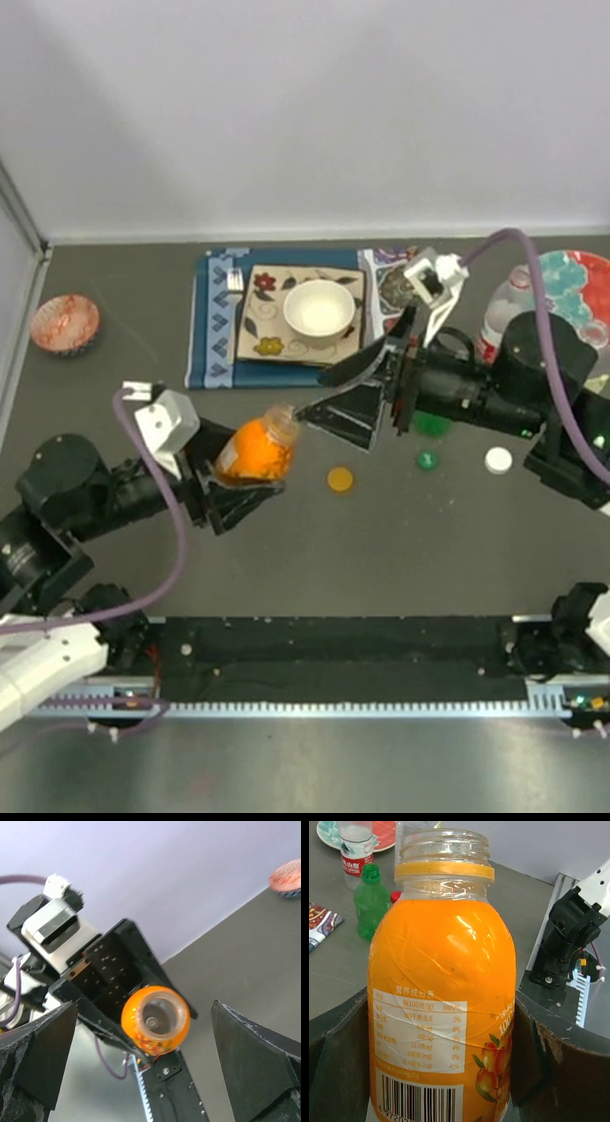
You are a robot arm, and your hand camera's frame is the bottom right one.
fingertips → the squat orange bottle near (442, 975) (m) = 0.063
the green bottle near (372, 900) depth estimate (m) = 0.455
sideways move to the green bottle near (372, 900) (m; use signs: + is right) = -0.113
